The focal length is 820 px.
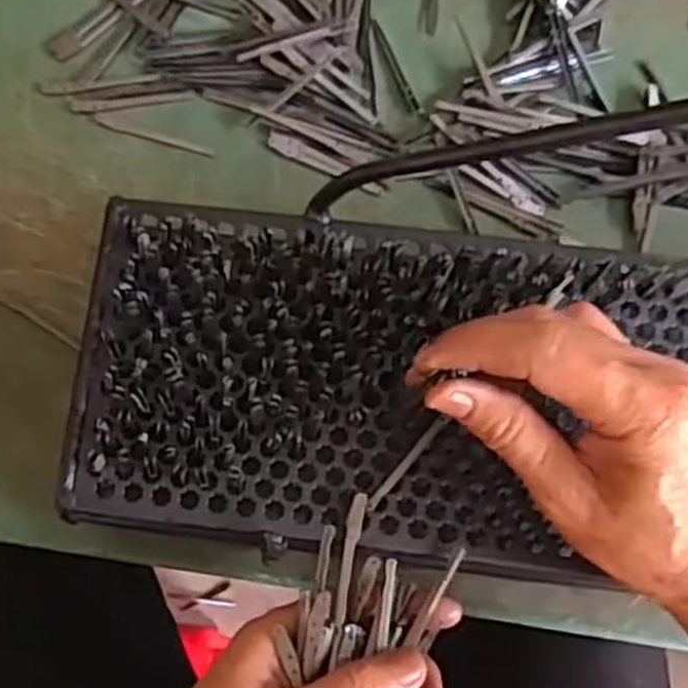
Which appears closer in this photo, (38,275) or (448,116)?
(38,275)

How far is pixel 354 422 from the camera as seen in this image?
35.0 centimetres

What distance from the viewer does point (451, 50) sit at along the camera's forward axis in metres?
0.49

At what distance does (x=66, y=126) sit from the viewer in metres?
0.45

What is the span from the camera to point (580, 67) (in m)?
0.49

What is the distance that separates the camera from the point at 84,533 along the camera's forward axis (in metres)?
0.37

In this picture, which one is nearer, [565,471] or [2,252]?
[565,471]

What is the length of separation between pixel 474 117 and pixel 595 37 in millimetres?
83

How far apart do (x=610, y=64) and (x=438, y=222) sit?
0.13m

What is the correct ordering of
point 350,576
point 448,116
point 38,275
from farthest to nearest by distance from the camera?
point 448,116 > point 38,275 > point 350,576

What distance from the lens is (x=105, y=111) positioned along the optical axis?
0.45 meters

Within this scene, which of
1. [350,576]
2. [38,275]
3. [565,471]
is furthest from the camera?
[38,275]

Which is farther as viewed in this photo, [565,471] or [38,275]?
[38,275]

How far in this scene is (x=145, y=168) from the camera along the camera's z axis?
0.45m

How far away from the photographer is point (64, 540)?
14.73 inches

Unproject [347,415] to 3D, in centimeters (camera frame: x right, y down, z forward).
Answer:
(0.0, 3.1, 35.0)

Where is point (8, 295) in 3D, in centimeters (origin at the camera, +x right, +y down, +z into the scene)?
(-17.3, -2.6, 41.0)

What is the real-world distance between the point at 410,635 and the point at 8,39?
383 millimetres

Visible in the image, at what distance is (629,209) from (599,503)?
226 millimetres

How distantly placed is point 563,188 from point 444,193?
0.06 meters

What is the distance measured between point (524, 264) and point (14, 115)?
0.28 meters

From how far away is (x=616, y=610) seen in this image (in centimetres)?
40.3

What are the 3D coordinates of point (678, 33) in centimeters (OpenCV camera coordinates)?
(17.8, -16.7, 51.0)
